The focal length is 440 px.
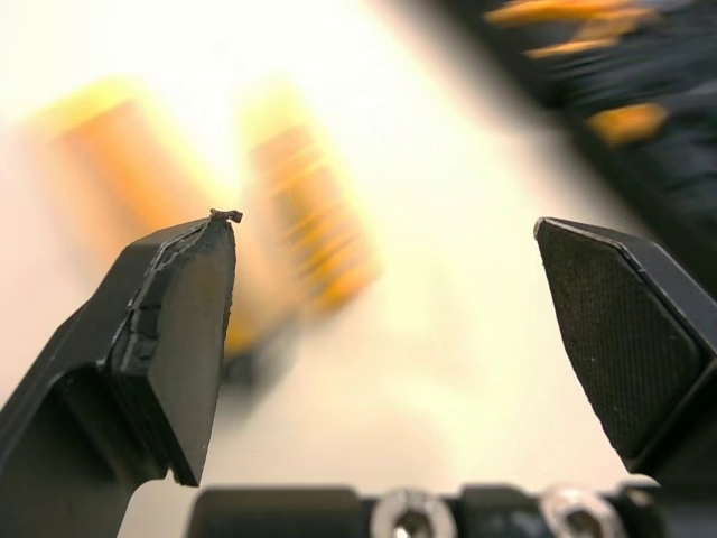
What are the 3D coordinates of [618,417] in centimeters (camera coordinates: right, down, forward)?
(4.2, 2.4, 7.1)

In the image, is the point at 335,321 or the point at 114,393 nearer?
the point at 114,393

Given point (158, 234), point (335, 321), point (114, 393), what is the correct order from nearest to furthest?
point (114, 393), point (158, 234), point (335, 321)

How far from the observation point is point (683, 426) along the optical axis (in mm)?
60

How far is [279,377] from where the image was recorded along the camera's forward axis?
0.478 ft

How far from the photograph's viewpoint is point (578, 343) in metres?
0.08

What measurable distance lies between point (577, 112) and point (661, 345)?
216mm

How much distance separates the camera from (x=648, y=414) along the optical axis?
2.54 inches

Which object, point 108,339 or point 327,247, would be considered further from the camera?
point 327,247

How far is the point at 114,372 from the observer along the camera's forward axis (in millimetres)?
54

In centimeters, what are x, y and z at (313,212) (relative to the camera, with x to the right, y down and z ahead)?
(-2.0, -2.4, 18.9)

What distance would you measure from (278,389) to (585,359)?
0.309 feet

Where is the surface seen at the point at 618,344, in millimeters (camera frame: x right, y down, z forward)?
(42, 12, 71)

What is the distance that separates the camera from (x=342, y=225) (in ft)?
0.62

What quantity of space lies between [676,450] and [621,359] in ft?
0.05

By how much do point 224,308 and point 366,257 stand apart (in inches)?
3.83

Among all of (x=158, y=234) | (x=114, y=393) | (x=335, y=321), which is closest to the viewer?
(x=114, y=393)

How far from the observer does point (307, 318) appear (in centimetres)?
16.2

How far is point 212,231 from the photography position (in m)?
0.09

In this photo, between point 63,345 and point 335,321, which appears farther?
point 335,321

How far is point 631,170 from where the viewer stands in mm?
218

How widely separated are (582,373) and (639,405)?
16mm
